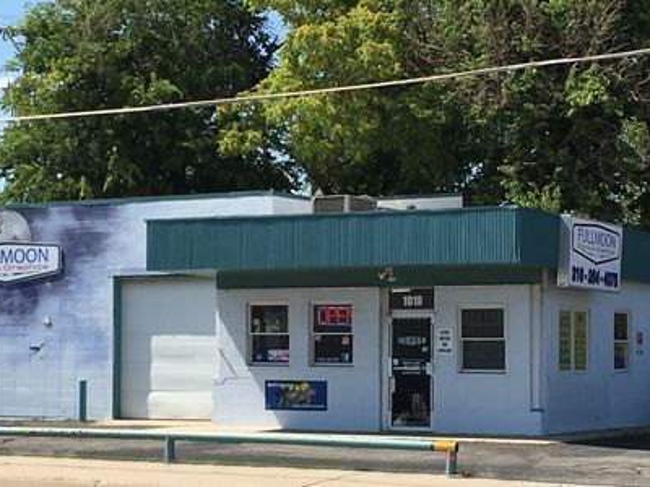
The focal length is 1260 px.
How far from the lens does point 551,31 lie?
3247 cm

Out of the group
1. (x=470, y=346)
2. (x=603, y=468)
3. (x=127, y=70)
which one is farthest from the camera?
(x=127, y=70)

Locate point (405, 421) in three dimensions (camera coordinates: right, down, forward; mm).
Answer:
(1463, 3238, 22846)

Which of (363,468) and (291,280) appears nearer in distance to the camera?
(363,468)

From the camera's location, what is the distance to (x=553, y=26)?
107 ft

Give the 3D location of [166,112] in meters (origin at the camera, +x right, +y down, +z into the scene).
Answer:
(-5.32, -4.40, 42.59)

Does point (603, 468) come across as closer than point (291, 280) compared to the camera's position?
Yes

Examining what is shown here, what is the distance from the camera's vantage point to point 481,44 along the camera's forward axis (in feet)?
108

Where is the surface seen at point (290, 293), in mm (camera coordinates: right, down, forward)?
(-655, 932, 23717)

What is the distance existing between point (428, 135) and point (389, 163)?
4.37m

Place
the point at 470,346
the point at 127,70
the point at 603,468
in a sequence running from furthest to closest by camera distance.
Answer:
the point at 127,70 → the point at 470,346 → the point at 603,468

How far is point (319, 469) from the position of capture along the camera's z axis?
57.0 feet

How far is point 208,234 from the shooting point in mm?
22802

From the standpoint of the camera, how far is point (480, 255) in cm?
2066

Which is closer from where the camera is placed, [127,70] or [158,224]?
[158,224]

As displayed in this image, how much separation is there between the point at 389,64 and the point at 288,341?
13.5 metres

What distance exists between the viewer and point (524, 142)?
3384cm

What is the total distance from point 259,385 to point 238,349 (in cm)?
81

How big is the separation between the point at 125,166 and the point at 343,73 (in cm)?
920

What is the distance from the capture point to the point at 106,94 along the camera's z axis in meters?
42.3

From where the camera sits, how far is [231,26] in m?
45.5

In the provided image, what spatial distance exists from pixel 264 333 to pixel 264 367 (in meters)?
0.66

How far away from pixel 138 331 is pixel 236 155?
14702 mm
